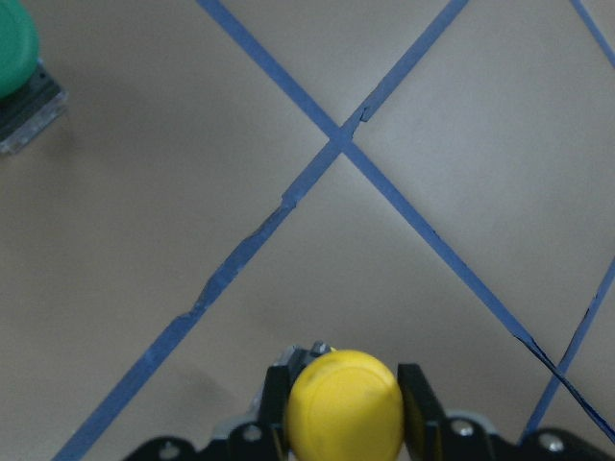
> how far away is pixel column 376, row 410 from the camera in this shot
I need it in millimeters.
Roughly 139 mm
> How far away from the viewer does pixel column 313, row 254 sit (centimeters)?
Roughly 25.5 cm
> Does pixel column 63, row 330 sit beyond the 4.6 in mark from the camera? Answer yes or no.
Yes
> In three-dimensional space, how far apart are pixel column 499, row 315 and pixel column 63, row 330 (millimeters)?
Roughly 264 mm
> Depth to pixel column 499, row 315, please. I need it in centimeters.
Roughly 30.6 cm
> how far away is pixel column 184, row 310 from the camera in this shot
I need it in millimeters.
Roughly 226 mm
